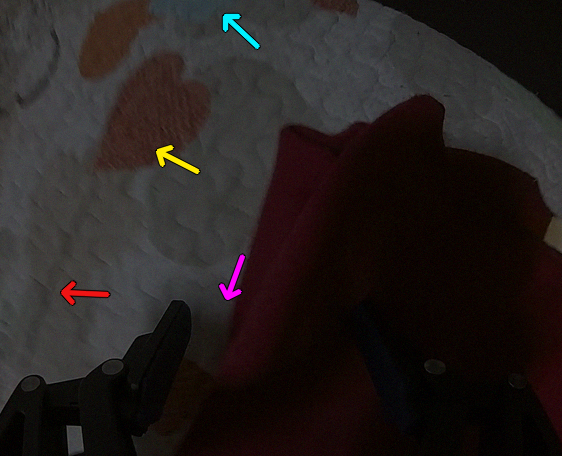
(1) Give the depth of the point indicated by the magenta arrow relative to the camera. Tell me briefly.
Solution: It's 5.7 inches away.
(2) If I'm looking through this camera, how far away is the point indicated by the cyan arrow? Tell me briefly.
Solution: 7.0 inches from the camera.
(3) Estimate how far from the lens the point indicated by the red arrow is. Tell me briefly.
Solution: It's 6.1 inches away.
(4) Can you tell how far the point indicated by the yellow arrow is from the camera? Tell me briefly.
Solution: That's 6.4 inches.
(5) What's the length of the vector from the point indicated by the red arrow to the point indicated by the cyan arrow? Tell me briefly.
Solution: 8.7 inches
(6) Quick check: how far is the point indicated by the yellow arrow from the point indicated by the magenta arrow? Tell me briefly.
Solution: It's about 3.7 inches.
